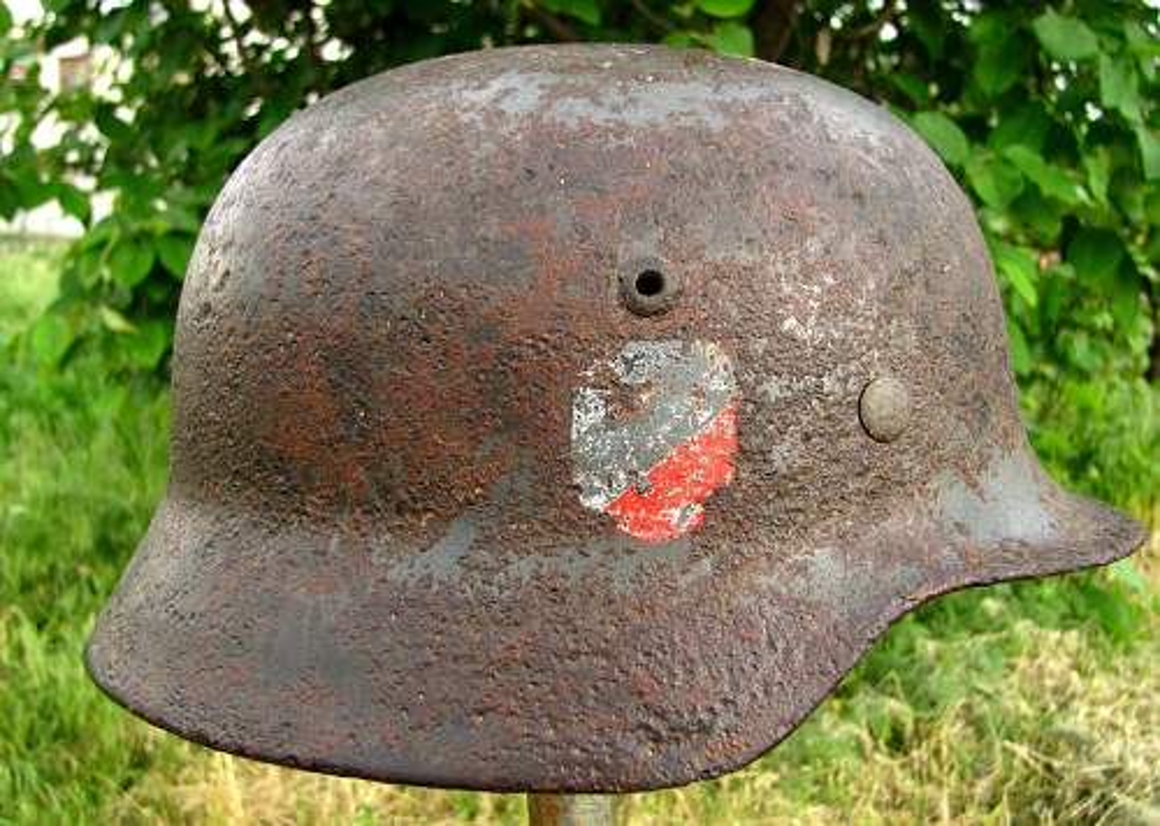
The steel helmet @ (571,428) is how far from the camera?

48.8 centimetres

the depth at the shield decal?

49.1 centimetres

Please verify whether the lens is less than 90 centimetres from the point at (553,657).

Yes

dist the shield decal @ (655,435) to the steel helmet @ (571,428)?

2.1 centimetres

